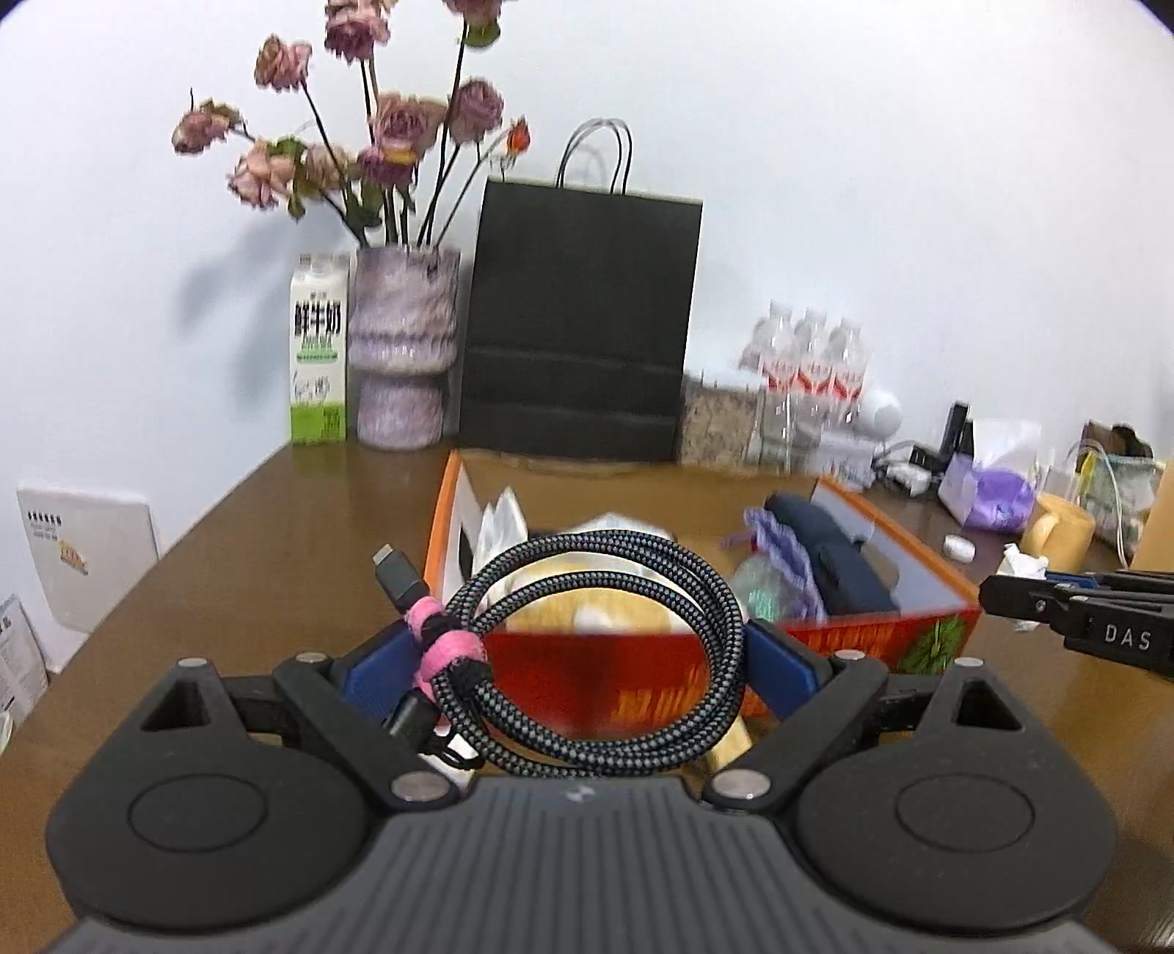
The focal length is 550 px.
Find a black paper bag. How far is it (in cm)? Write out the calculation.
Position in the image: (580, 331)
Edges: (466, 314), (687, 334)
Apparent size = √((687 − 466)² + (334 − 314)²) = 222 px
Physical size ≈ 25.4 cm
Distance = focal length × physical size / apparent size = 550 × 25.4 / 222 = 62.9 cm
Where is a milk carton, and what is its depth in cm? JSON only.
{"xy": [320, 346], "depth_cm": 58.8}
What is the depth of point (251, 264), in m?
0.622
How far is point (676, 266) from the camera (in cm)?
58.2
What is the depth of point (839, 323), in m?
0.734
